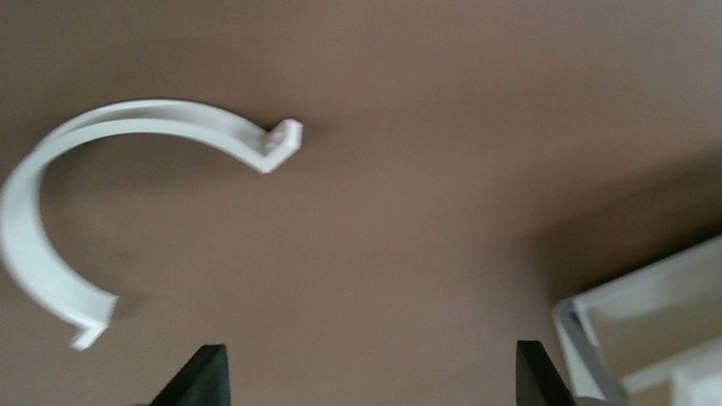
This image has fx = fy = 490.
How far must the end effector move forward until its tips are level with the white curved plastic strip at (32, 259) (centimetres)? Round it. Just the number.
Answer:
11
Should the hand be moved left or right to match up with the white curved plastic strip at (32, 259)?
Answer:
left
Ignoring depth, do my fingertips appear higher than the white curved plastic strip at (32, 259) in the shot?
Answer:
no
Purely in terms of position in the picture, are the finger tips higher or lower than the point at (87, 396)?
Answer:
higher
